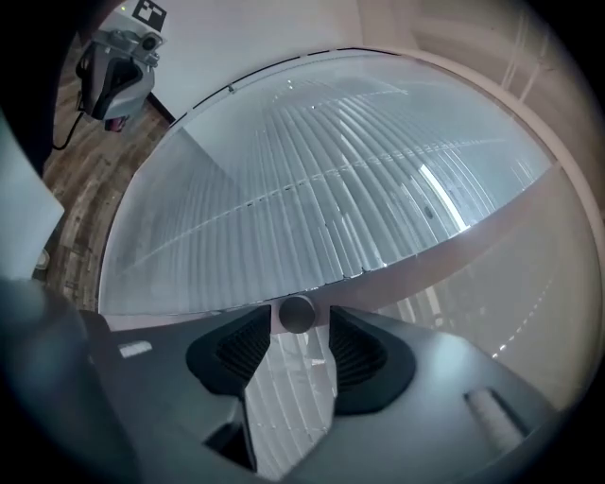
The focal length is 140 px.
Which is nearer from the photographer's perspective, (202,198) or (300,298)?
(300,298)

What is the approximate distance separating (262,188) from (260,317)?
19.1 centimetres

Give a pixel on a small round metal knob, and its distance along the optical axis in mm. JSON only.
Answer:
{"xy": [295, 313], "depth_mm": 109}

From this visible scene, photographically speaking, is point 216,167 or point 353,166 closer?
point 353,166

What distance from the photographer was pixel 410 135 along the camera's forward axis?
0.595ft

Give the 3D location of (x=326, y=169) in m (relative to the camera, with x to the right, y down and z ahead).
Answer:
(0.038, -0.099, 0.197)

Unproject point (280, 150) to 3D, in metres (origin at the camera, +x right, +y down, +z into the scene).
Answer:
(-0.038, -0.164, 0.246)

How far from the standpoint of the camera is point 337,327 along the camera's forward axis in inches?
3.17

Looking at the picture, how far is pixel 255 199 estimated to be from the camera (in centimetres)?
21.3

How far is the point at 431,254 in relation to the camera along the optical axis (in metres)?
0.100

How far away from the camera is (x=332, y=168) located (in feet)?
0.638

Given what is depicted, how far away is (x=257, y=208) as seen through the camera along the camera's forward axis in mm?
204

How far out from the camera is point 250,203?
0.215 m

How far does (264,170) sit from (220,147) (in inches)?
8.75

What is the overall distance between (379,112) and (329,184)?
241 millimetres

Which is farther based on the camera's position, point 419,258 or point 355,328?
point 419,258

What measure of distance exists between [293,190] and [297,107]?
324 mm

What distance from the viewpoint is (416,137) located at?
177 mm
